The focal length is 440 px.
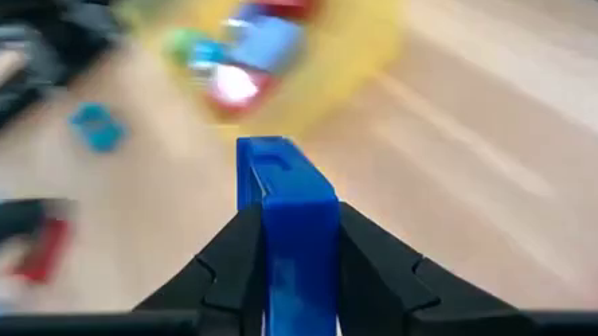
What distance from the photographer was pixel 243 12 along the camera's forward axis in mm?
431

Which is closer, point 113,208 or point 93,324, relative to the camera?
point 93,324

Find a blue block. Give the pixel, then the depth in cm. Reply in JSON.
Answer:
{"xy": [285, 238], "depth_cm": 9.0}

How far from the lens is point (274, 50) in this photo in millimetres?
392

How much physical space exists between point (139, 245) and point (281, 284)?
0.315m

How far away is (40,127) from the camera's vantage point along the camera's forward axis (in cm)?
50.1

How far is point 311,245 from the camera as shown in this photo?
9.2 cm

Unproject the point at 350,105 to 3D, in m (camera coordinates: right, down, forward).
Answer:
(0.042, -0.053, 0.374)

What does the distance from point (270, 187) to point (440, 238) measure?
0.756 ft

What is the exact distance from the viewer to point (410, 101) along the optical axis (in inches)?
14.07

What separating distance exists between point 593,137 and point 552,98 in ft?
0.125

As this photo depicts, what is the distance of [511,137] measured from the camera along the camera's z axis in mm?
317

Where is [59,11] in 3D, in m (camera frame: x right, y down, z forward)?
(-0.283, -0.185, 0.484)

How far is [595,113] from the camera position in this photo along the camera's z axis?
30.8cm

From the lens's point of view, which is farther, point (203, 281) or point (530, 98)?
point (530, 98)

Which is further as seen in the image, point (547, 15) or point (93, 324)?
point (547, 15)

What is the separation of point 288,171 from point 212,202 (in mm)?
272

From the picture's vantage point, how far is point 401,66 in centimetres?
37.6
